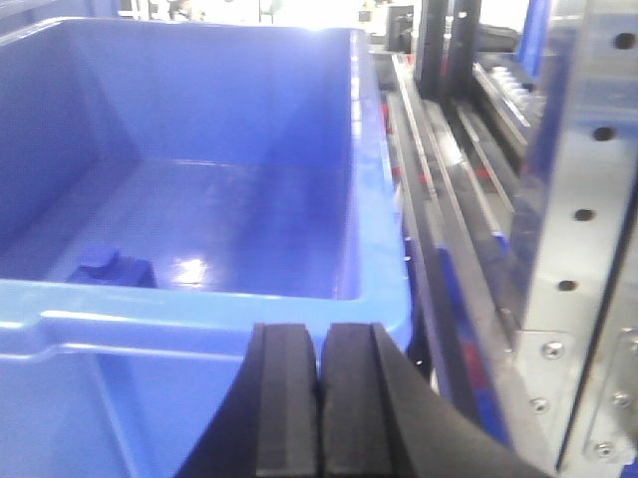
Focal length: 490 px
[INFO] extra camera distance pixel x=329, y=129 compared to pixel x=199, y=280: 15.0 cm
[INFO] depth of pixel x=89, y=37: 55.1 cm
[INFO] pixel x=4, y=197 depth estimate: 45.2 cm
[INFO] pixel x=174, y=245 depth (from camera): 47.5 cm
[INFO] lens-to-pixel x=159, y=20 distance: 55.2 cm
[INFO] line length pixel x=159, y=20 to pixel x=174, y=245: 26.2 cm
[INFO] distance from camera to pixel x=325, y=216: 51.8 cm
